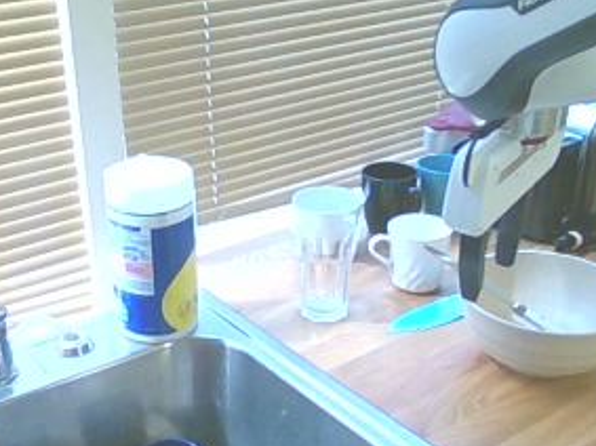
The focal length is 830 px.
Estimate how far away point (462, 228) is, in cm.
72.6
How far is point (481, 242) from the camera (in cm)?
76.3
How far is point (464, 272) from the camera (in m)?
0.80
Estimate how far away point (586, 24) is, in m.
0.51
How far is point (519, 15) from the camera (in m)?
0.56
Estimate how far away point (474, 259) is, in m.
0.78
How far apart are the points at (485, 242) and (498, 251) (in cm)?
10.9
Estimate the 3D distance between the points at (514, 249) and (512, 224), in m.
0.03
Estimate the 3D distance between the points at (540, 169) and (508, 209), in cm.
5.3
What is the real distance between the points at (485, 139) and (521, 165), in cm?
7.2
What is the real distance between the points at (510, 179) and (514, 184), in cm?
1.5
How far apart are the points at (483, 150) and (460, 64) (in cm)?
12.8
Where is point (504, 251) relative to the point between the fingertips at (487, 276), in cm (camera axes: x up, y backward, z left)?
2.5, -2.1, -2.5
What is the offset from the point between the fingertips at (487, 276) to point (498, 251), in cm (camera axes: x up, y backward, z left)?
2.5, -2.6, -2.0
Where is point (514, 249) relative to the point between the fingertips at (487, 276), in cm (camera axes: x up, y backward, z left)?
2.7, -1.2, -3.3
